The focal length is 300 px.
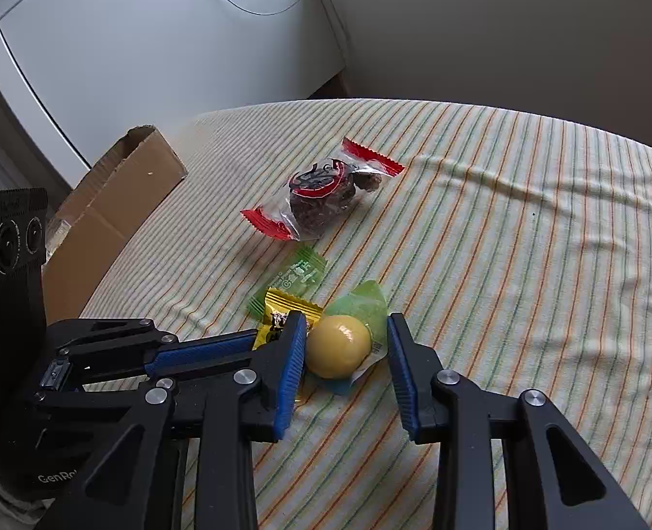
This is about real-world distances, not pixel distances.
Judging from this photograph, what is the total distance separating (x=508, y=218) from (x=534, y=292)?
0.140ft

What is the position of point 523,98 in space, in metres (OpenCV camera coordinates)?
(0.393, -0.329, 0.427)

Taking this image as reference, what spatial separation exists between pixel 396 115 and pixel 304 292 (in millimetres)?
154

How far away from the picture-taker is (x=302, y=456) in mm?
103

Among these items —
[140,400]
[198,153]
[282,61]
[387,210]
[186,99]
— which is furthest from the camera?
[282,61]

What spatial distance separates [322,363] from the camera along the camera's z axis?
0.107m

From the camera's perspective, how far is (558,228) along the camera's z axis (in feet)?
0.371

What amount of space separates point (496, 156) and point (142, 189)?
0.981 ft

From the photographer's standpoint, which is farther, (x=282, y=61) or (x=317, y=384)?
(x=282, y=61)

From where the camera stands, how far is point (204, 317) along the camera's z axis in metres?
0.163

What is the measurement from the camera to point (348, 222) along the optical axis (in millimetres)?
164

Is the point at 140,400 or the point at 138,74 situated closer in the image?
the point at 140,400

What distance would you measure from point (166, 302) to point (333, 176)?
137 millimetres

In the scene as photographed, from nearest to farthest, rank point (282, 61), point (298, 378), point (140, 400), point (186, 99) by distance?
point (140, 400) → point (298, 378) → point (186, 99) → point (282, 61)

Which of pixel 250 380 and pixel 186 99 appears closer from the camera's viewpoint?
pixel 250 380

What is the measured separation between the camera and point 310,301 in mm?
144

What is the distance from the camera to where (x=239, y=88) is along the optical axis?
1.505ft

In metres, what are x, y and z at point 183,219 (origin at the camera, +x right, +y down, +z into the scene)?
(-0.121, -0.037, 0.231)

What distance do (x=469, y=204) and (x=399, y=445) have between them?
0.120 metres

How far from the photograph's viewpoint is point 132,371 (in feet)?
0.379

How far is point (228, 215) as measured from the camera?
8.24 inches

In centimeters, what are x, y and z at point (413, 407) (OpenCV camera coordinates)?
(2.2, 3.7, 6.8)

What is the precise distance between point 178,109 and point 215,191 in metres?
0.280
